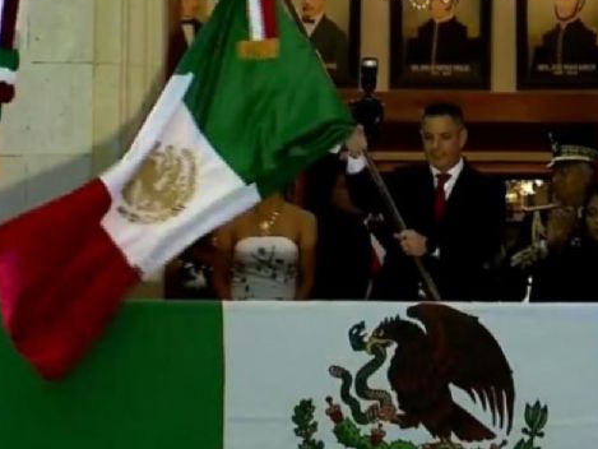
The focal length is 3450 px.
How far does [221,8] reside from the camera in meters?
10.2

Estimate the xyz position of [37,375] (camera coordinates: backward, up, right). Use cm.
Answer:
(-972, -42, -73)

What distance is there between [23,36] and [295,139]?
4.10 feet

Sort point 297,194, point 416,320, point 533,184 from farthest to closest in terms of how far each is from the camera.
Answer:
point 533,184 > point 297,194 > point 416,320

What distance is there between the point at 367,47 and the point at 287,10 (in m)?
8.93

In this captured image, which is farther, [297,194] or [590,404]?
[297,194]

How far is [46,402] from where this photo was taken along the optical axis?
32.0 ft

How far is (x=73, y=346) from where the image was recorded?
966cm

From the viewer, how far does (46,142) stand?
10.8 metres

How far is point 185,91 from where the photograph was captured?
33.2 ft

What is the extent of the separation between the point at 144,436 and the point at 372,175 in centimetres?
150

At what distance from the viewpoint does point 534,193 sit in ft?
59.1

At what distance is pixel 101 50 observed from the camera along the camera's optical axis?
10.9 metres

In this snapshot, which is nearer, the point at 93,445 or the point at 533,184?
the point at 93,445

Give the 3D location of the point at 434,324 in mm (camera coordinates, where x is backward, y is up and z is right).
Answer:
(-9678, -281, 379)

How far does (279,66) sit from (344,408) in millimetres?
1068

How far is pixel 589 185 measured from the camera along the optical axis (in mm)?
11852

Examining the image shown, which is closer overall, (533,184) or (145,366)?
(145,366)

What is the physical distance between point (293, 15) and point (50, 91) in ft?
3.16

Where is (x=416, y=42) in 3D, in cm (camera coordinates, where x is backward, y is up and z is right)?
(-1913, 101, 65)

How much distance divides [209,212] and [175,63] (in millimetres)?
1544

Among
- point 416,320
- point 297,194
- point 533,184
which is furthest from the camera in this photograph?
point 533,184

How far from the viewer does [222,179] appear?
394 inches
